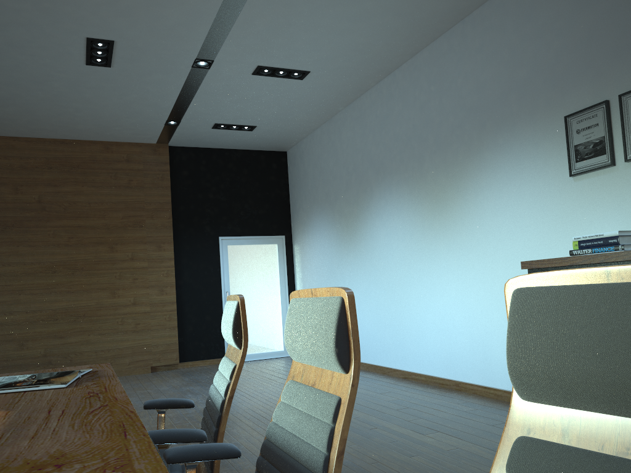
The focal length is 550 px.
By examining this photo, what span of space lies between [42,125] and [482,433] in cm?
707

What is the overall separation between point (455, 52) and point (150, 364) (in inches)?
250

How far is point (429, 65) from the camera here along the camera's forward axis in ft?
19.5

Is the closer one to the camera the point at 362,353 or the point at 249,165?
the point at 362,353

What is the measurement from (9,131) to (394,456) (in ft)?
23.9

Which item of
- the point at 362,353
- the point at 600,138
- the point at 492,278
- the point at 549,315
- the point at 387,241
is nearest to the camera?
the point at 549,315

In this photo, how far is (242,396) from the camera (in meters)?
6.08

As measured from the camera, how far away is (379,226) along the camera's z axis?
704 cm

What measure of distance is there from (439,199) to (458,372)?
184cm

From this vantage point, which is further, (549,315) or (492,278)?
(492,278)

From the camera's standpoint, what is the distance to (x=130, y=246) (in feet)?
28.5

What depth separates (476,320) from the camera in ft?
17.7

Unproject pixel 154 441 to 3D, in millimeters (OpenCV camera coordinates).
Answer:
(-523, 585, 1772)

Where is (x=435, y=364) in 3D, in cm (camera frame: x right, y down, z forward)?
(133, 114, 604)

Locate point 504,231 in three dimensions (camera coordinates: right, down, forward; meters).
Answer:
(1.73, -0.27, 5.00)

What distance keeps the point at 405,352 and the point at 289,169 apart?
15.0 ft

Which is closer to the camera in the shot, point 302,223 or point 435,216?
point 435,216

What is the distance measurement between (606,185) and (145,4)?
13.3 ft

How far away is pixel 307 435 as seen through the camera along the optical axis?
135 centimetres

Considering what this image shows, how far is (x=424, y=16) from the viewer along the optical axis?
209 inches

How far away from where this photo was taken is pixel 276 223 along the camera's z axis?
980 centimetres

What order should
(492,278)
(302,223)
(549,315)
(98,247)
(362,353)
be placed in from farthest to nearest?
(302,223), (98,247), (362,353), (492,278), (549,315)

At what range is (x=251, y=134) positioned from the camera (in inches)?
347
